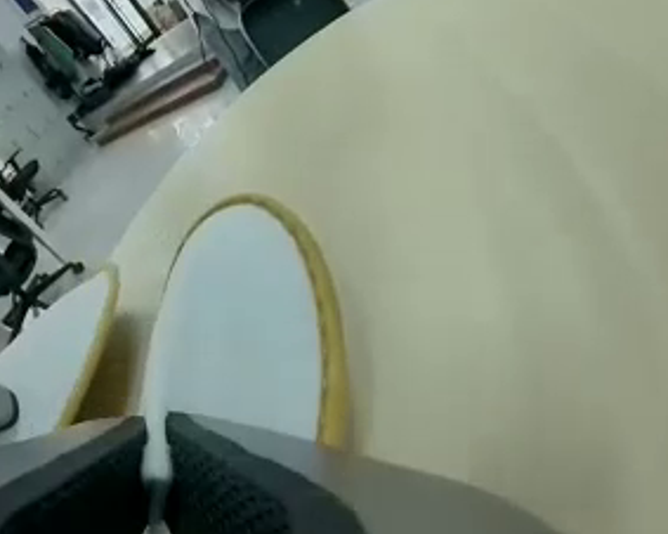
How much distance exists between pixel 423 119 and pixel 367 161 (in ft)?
0.19

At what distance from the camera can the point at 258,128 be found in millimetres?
367

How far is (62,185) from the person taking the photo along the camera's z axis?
304.2 centimetres

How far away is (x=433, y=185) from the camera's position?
24.8 centimetres

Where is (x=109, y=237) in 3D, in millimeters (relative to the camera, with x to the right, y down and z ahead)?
(-1375, -179, 1946)

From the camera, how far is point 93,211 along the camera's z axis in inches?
90.19

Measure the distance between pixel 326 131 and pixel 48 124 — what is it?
15.231 feet

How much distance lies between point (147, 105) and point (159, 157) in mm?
1198

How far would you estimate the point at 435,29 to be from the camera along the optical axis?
1.185ft

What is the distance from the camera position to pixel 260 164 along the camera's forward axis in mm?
328

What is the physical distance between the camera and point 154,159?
8.057 feet

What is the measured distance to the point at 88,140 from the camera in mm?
3631

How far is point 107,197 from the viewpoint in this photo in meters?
2.37

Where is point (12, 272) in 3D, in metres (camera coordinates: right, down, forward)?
(-1.468, 0.057, 1.224)

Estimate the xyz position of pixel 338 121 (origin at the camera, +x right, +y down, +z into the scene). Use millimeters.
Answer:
(10, -128, 325)
